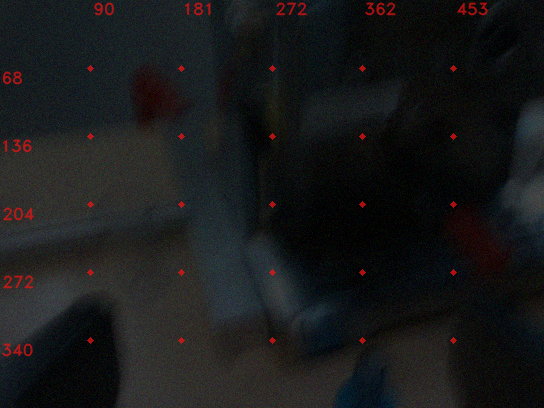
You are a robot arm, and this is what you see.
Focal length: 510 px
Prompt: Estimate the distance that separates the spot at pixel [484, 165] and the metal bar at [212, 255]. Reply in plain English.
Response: I'd say 12.3 inches.

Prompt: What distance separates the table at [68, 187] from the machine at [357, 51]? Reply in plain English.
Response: They're about 19.4 inches apart.

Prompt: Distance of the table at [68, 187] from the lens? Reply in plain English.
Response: Roughly 27.1 inches from the viewpoint.

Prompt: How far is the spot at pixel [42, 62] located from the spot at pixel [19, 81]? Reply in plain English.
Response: 2.5 inches or so.

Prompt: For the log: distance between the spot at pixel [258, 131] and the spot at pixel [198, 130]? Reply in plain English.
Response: approx 10.6 inches

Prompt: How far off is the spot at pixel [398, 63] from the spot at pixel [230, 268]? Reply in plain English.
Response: Just about 10.1 inches.

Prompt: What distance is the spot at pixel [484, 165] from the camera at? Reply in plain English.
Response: Close to 22.5 inches.

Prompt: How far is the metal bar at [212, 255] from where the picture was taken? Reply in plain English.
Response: Roughly 20.5 inches.

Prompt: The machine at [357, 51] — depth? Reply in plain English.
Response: Depth: 12.9 inches.

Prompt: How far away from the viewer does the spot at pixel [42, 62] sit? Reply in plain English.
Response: Roughly 41.3 inches from the viewpoint.

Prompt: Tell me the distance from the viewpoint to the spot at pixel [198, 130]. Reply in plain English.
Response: About 28.0 inches from the camera.

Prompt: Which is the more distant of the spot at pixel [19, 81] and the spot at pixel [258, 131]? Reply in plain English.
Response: The spot at pixel [19, 81] is more distant.

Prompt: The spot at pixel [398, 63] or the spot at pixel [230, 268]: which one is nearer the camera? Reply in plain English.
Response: The spot at pixel [398, 63].

